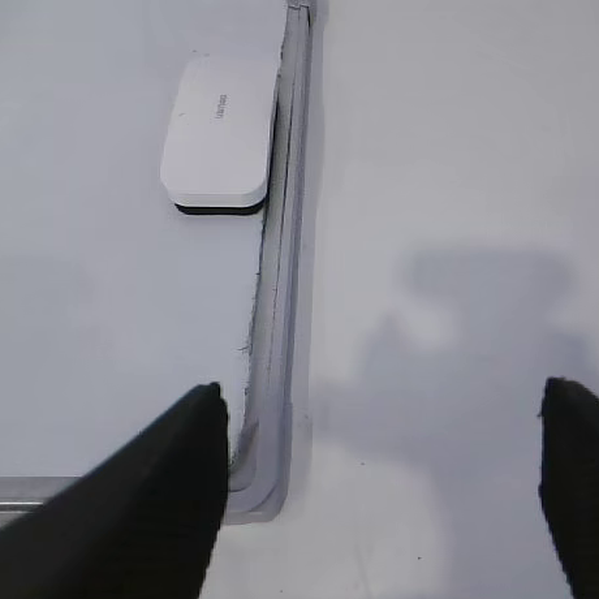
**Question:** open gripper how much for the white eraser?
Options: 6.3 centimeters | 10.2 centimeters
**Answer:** 6.3 centimeters

